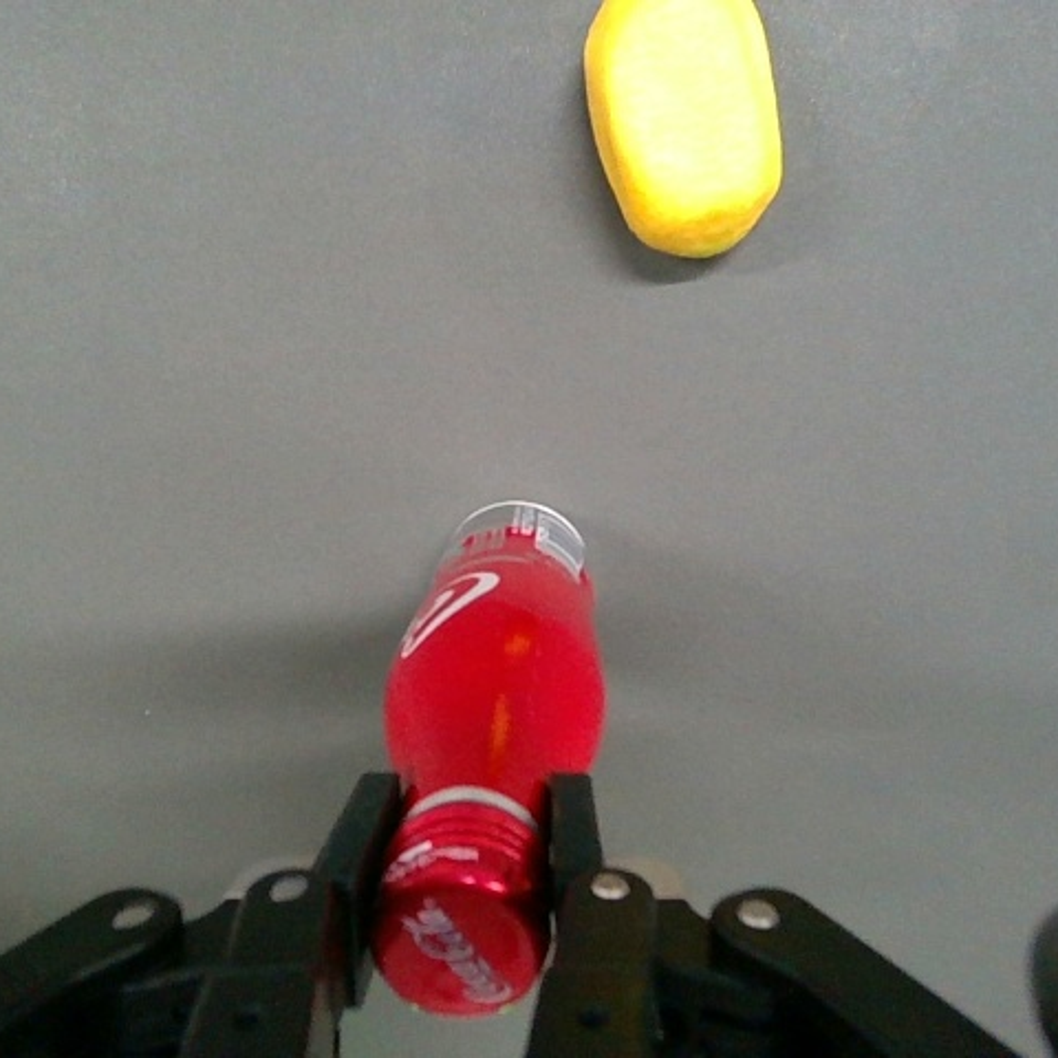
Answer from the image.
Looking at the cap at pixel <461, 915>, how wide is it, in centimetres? 2.4 centimetres
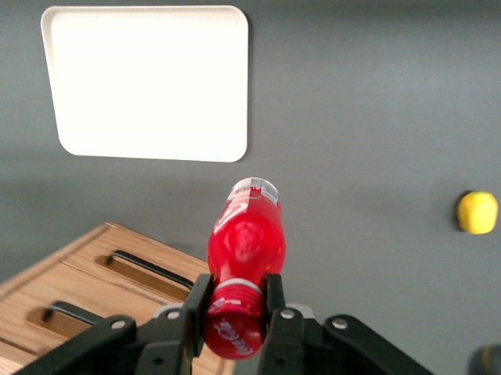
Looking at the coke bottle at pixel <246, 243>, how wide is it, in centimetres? 3.9 centimetres
